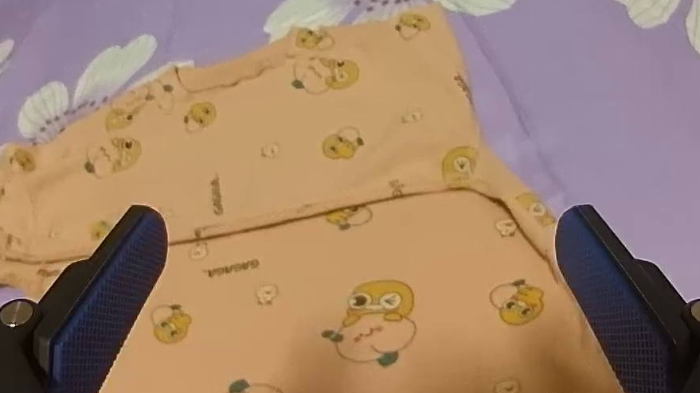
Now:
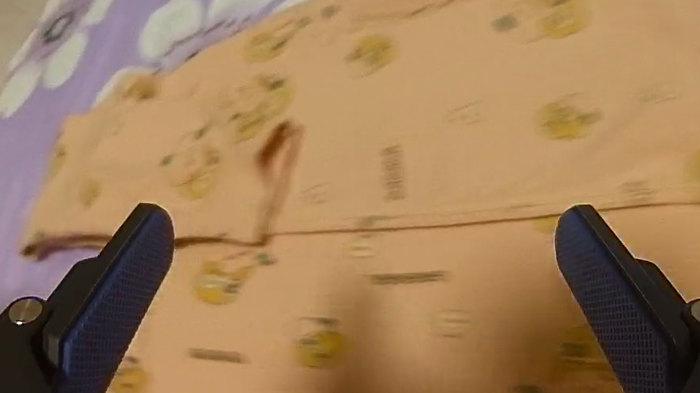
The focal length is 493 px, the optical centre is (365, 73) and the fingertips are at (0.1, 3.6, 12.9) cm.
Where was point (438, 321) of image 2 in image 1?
[256, 294]
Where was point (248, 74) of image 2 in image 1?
[106, 139]
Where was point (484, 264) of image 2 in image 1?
[285, 250]
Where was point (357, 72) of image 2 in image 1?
[190, 130]
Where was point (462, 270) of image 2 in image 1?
[269, 256]
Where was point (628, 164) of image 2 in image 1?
[390, 168]
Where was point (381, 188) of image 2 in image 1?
[210, 208]
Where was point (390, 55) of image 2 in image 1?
[213, 116]
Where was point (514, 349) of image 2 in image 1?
[315, 306]
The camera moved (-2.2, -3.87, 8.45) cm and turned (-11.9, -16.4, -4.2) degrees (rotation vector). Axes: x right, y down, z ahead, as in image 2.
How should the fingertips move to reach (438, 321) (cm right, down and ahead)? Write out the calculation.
In image 1: (256, 294)
Lens distortion: significant, but it mostly cancels in the depth
Corrected for the turn = (256, 294) rotated by (11.9, 16.4, 4.2) degrees = (391, 173)
Parallax in y = 173 - 321 = -148 px
Pixels from centre = 173 - 73 = 100 px
Depth = (focal length * move down - pixels from centre * move ahead) / parallax = (493 * (-3.87) - 100 * 8.45) / (-148) = (-1907.91 - 845) / (-148) = -2752.91 / (-148) = 18.6 cm
Right of the camera: about 3.1 cm
Down from the camera: about 10.4 cm
Offset = (right, down, depth) - fingertips = (3.1, 10.4, 18.6) - (0.1, 3.6, 12.9) = (3.0, 6.8, 5.7) cm
Would the fingertips close on that exact spot? no
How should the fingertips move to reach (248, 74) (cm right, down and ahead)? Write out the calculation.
In image 1: (106, 139)
Lens distortion: too large to triangulate
Estimated depth: about 32.3 cm
Right of the camera = (x - centre x) * depth / focal length = (248 - 365) * 32.3 / 493 = -7.7 cm
Down from the camera = (y - centre y) * depth / focal length = (74 - 73) * 32.3 / 493 = 0.1 cm
Offset = (right, down, depth) - fingertips = (-7.7, 0.1, 32.3) - (0.1, 3.6, 12.9) = (-7.8, -3.5, 19.4) cm
Would the fingertips close on that exact spot? no
